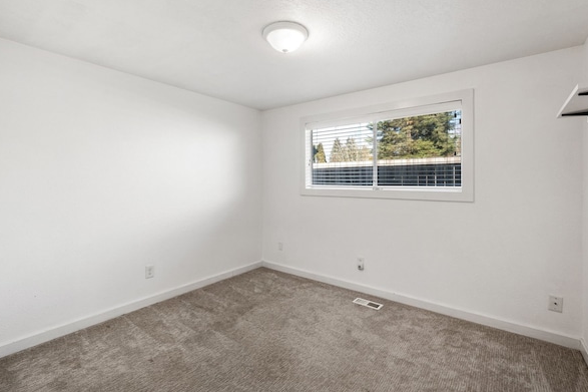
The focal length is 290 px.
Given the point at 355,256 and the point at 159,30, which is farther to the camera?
the point at 355,256

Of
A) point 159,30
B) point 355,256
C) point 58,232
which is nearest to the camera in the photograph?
point 159,30

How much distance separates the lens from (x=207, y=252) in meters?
3.66

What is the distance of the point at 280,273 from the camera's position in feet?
13.5

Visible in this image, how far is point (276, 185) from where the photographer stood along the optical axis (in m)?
4.24

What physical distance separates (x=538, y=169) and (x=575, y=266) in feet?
2.57

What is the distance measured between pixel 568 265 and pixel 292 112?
10.5 feet

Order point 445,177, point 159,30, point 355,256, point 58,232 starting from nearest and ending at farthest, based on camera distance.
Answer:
point 159,30 < point 58,232 < point 445,177 < point 355,256

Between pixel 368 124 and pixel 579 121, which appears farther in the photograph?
pixel 368 124

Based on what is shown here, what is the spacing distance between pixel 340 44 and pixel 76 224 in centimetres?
265

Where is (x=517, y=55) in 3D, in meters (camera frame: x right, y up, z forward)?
(1.83, 1.15, 2.42)

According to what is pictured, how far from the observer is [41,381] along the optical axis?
1.90m

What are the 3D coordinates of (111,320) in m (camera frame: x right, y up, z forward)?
(-1.69, -1.15, 2.72)

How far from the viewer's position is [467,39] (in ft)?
7.11

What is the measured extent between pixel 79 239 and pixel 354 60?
285cm

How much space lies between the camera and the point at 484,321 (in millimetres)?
2678

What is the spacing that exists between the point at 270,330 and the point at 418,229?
1755 millimetres

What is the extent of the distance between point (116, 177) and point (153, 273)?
1.06 metres

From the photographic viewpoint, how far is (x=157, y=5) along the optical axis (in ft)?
5.69

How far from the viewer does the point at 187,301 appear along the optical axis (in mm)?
3162

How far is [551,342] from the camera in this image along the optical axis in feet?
7.84

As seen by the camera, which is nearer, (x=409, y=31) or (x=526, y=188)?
(x=409, y=31)

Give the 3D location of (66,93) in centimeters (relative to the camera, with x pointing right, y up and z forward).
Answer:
(-191, 86, 243)
